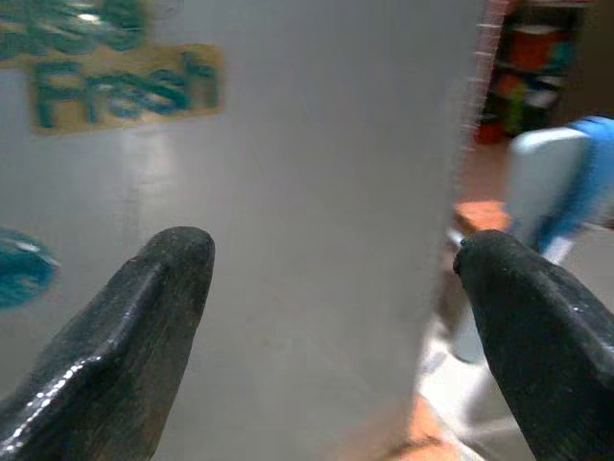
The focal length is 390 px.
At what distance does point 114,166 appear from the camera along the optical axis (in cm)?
25.0

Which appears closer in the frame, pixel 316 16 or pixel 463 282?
pixel 463 282

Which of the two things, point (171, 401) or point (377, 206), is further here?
point (377, 206)

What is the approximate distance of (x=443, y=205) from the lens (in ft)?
1.365

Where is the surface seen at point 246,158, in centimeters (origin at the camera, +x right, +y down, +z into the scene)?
(-4.5, -5.1, 28.7)

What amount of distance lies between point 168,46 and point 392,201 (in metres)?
0.238

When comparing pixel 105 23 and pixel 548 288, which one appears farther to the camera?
pixel 105 23

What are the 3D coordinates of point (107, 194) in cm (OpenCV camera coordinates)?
(-13.4, -2.2, 25.7)

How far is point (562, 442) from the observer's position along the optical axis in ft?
0.208

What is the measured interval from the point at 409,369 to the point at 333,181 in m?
0.357

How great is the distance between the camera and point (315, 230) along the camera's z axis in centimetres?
35.1

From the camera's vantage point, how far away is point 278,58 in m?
0.259

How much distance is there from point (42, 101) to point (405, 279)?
0.373 meters

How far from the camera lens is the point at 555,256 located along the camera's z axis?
812 millimetres

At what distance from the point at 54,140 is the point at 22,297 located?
119mm

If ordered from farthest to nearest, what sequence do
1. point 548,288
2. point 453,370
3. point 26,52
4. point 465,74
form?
point 453,370, point 465,74, point 26,52, point 548,288

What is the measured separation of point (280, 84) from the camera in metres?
0.269

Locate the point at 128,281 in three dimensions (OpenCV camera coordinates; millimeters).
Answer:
(-32, 10, 68)

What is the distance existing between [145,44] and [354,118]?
0.161 m

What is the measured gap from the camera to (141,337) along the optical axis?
0.062m

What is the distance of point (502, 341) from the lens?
3.20 inches

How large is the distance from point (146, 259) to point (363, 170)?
0.283m

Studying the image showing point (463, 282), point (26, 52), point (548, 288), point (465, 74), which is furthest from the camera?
point (465, 74)
